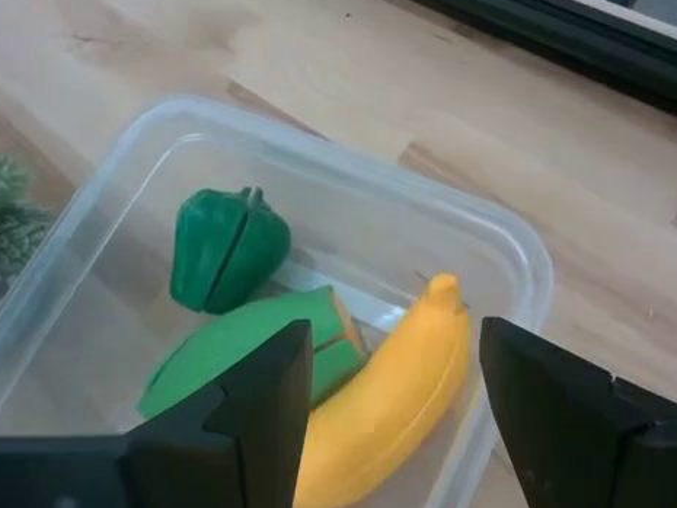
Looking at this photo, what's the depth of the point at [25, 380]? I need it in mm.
243 millimeters
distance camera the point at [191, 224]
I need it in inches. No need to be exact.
8 inches
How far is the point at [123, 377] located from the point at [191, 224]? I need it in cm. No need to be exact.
9 centimeters
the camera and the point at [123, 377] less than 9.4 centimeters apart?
nope
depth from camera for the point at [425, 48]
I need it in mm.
252 millimeters
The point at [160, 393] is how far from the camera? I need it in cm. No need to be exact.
18 centimeters
